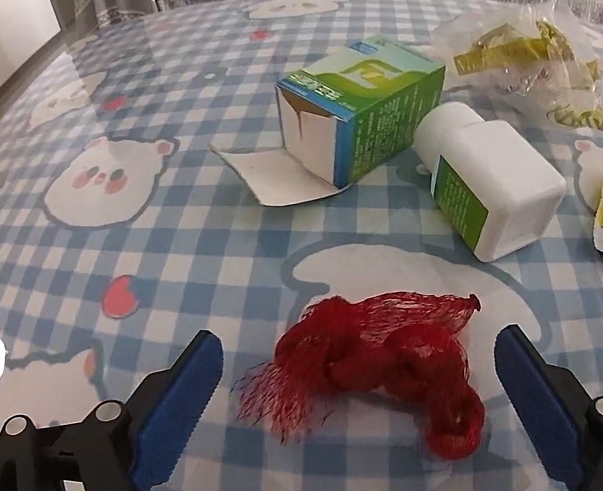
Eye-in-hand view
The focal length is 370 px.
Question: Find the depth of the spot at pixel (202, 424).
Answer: roughly 5.0 in

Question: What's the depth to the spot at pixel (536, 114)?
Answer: roughly 7.1 in

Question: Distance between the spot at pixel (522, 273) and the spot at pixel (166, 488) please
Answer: roughly 6.8 in

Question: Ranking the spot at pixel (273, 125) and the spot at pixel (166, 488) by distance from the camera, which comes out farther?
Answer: the spot at pixel (273, 125)

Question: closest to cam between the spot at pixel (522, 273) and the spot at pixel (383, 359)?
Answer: the spot at pixel (383, 359)

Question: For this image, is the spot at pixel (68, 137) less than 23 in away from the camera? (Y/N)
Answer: Y

